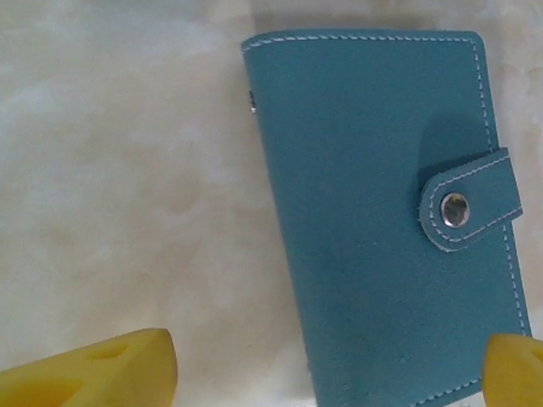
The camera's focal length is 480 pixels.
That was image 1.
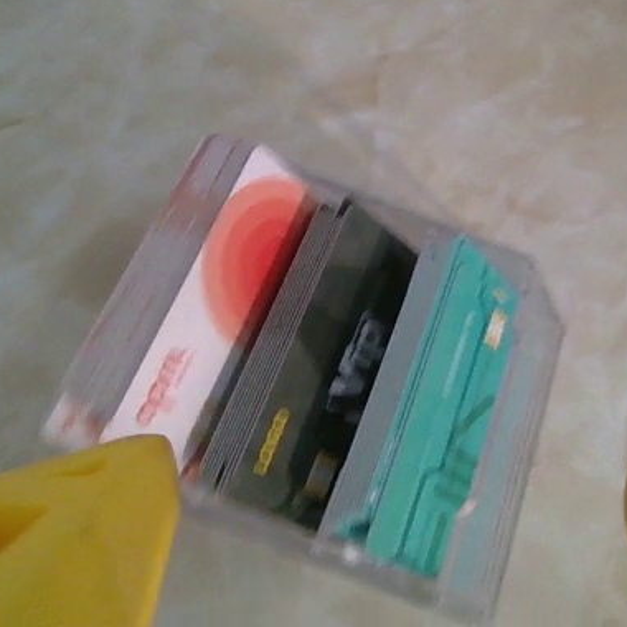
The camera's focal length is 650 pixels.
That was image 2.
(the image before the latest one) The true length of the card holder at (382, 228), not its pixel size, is 0.105 m.
